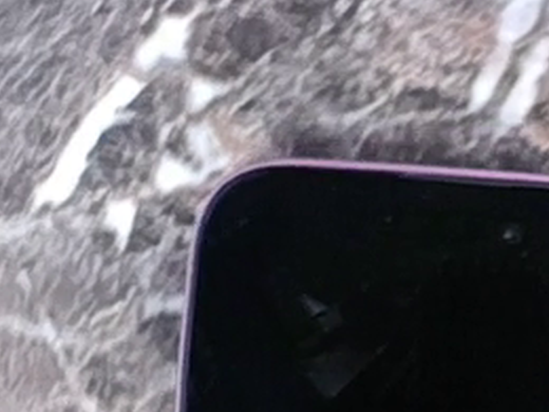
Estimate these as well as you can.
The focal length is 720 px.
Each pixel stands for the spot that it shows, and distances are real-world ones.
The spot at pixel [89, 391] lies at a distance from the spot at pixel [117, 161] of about 3.6 centimetres.
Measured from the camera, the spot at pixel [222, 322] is 10.2 centimetres away.
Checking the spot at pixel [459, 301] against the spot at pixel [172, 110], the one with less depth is the spot at pixel [459, 301].
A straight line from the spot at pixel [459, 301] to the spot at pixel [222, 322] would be 3.3 centimetres long.
